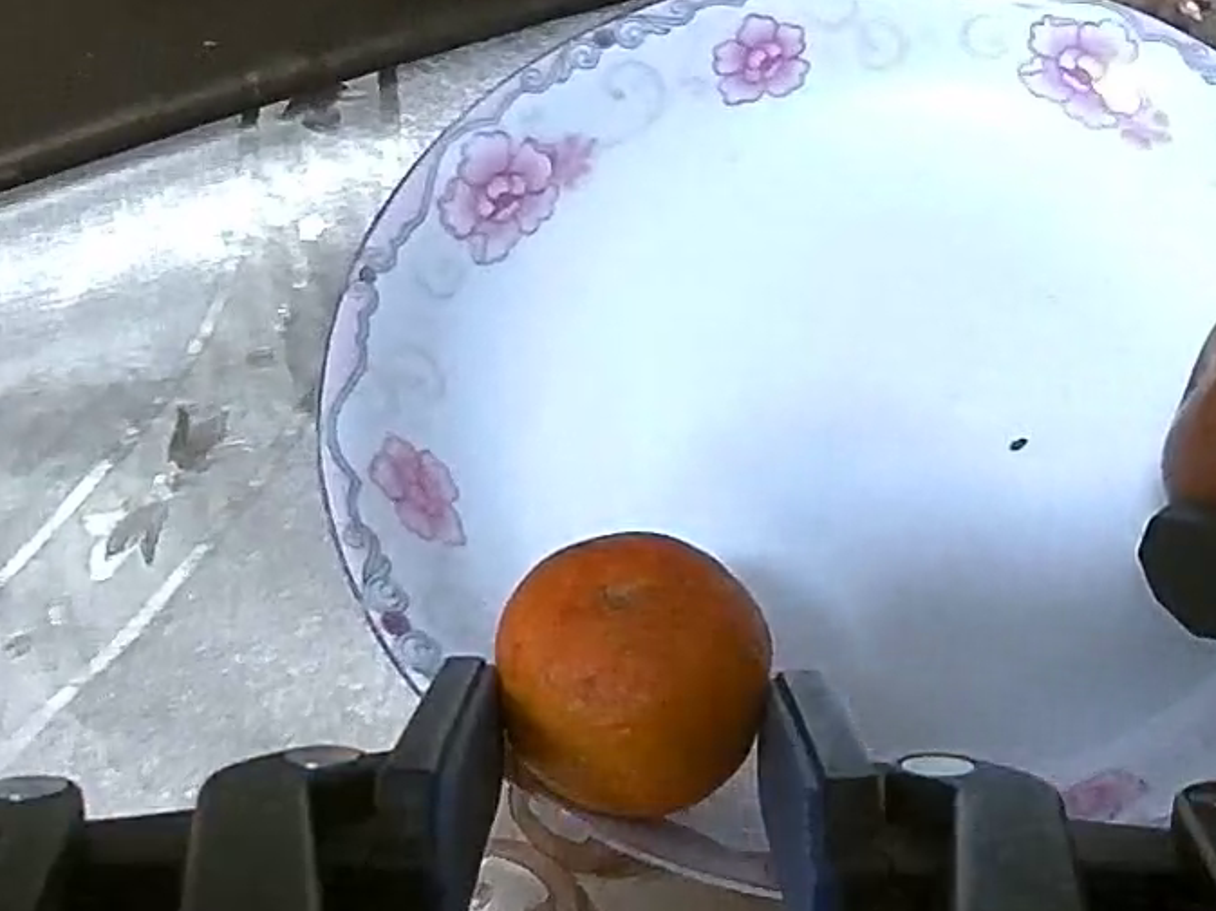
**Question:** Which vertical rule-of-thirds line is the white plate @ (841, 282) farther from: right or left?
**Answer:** left

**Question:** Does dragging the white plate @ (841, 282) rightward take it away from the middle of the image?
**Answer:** yes

